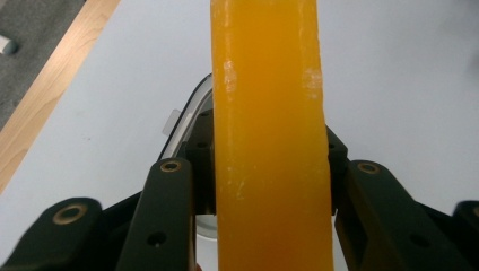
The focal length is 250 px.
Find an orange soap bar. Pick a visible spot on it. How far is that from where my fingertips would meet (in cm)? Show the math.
Where the fingertips would meet: at (250, 125), depth ≈ 10.8 cm
Orange soap bar: at (273, 192), depth ≈ 7.3 cm
Ahead = object depth - fingertip depth = 7.3 - 10.8 = -3.5 cm
Right of the fingertips ≈ 0.5 cm
Down from the fingertips ≈ 2.1 cm
Distance = √(ahead² + right² + down²) = √((-3.5)² + 0.5² + 2.1²) = 4.1 cm
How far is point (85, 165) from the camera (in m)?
0.244
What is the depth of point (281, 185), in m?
0.073
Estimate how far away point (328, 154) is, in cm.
8.1
